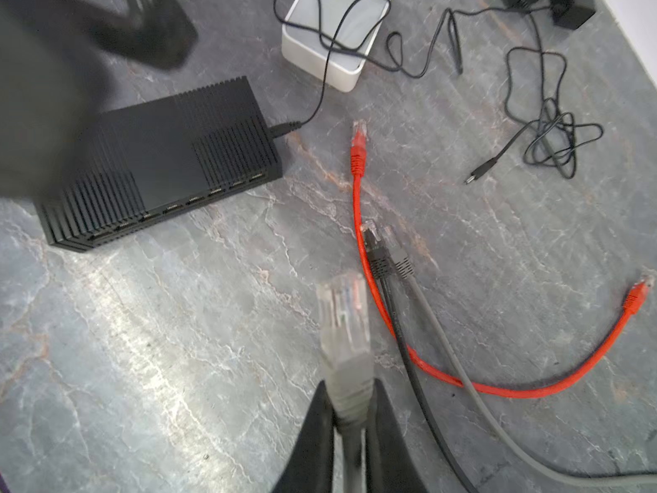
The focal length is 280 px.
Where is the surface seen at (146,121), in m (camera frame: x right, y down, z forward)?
(-0.117, -0.076, 0.187)

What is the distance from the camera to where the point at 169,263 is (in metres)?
0.20

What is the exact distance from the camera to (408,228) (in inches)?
9.39

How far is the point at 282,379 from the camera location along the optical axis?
205 millimetres

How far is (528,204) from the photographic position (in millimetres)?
267

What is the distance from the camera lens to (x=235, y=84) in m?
0.20

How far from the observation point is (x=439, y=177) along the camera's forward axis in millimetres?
251

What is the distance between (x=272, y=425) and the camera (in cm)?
20.0

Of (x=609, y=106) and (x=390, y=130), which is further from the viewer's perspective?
(x=609, y=106)

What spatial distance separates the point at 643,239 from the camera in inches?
11.45

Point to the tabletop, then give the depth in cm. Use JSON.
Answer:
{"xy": [159, 342], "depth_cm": 19.5}

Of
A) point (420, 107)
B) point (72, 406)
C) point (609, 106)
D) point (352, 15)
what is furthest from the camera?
point (609, 106)

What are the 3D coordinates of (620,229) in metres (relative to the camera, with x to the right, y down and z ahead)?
(0.319, -0.017, 0.286)

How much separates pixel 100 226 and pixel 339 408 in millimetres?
176

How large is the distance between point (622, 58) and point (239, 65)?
465mm

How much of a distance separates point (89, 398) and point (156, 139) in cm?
15.6

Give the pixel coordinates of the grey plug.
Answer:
(342, 311)

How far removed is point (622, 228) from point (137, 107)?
1.516 ft

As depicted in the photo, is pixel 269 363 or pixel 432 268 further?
pixel 432 268
